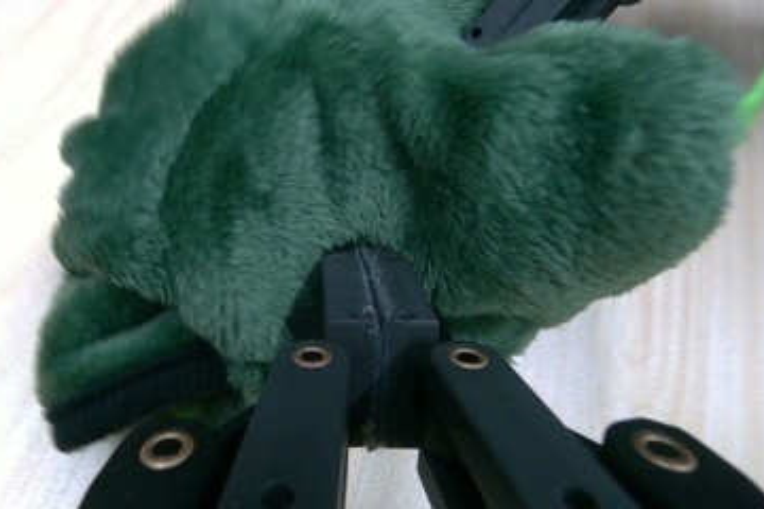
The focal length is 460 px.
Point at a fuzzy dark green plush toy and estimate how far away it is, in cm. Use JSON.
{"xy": [306, 128], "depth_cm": 10.0}
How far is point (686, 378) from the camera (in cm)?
14.3
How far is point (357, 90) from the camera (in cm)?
9.8
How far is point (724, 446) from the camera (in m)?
0.135
